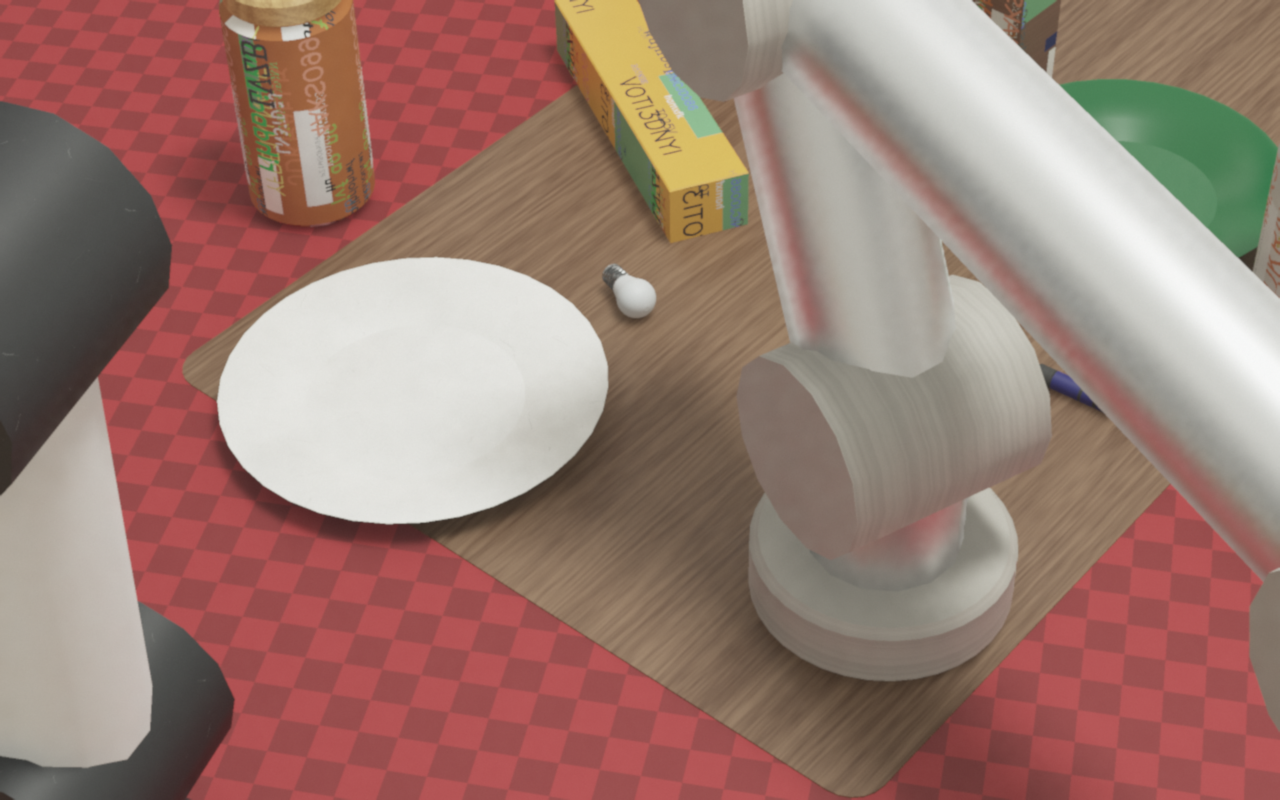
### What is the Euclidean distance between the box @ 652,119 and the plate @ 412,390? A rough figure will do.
0.2 meters

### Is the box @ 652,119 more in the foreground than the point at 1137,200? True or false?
false

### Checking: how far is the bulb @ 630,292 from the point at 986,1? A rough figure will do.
0.3 meters

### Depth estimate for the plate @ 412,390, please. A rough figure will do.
1.2 meters

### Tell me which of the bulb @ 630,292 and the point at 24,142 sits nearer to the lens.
the point at 24,142

